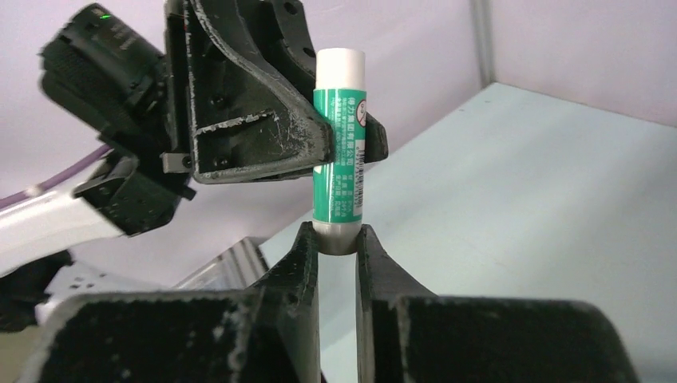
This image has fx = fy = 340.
<question>depth check: the spot at (578, 97) beyond the spot at (361, 256)? Answer yes or no.</question>
<answer>Yes</answer>
<question>depth check: the spot at (612, 317) beyond the spot at (160, 194)? Answer yes or no.</question>
<answer>Yes</answer>
<question>depth check: the spot at (425, 53) beyond the spot at (552, 169)? Answer yes or no.</question>
<answer>Yes</answer>
<question>From this vantage point, how far off is the spot at (215, 18)?</question>
<answer>14.9 centimetres</answer>
